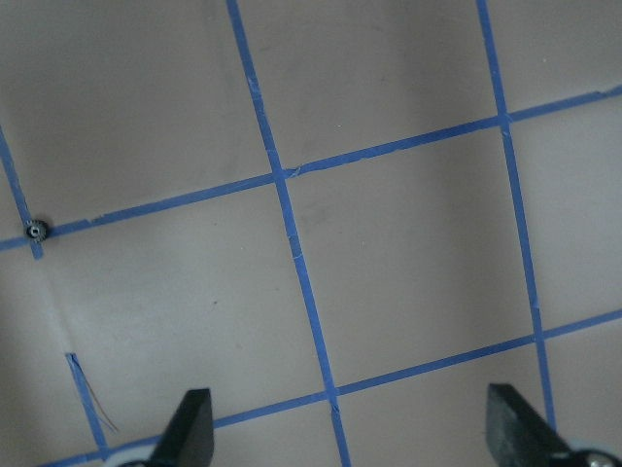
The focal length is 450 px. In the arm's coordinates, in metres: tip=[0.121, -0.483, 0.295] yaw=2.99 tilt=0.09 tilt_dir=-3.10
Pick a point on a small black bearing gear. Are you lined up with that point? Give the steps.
Small black bearing gear: pixel (37, 229)
Going straight down, the gripper lands at: (299, 263)
Gap right in the image: about -0.251 m
Gap up in the image: about 0.044 m
Image right, in the arm's axes = (cos(yaw), sin(yaw)) = (cos(2.99), sin(2.99)) = (-0.989, 0.151)
Image up, in the arm's axes = (-sin(yaw), cos(yaw)) = (-0.151, -0.989)
Move = gap right * image right + gap up * image up = -0.251 * (-0.989, 0.151) + 0.044 * (-0.151, -0.989) = (0.242, -0.081) m
New position = tip + move = (0.121, -0.483) + (0.242, -0.081) = (0.363, -0.564) m
Length of the move = sqrt(0.242^2 + (-0.081)^2) = 0.255 m
Lined up (within 0.02 m)? 0.255 >= 0.02, so no
